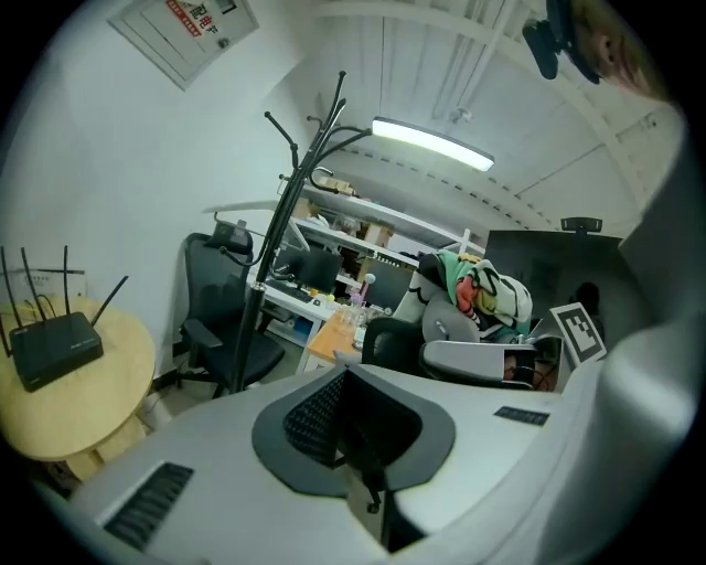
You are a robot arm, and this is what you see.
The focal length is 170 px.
* **depth at point 266,258:** 48cm
* **camera depth of the rack located at 290,199:** 48cm
* **camera depth of point 355,173:** 233cm
